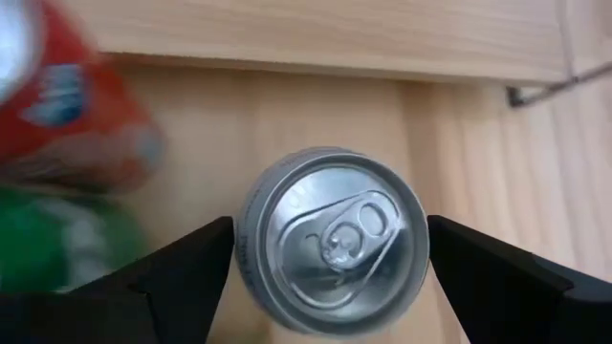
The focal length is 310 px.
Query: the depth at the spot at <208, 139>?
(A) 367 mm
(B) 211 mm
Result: (B)
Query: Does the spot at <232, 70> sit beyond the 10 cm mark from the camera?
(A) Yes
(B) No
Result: (A)
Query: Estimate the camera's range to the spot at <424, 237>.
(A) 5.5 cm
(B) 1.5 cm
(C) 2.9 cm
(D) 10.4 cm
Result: (D)
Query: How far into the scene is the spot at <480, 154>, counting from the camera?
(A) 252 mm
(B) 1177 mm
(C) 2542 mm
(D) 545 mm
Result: (A)
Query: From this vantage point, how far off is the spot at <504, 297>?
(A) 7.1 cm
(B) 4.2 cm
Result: (A)
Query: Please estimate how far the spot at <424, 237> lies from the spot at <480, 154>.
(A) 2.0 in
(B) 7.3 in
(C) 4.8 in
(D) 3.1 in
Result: (B)
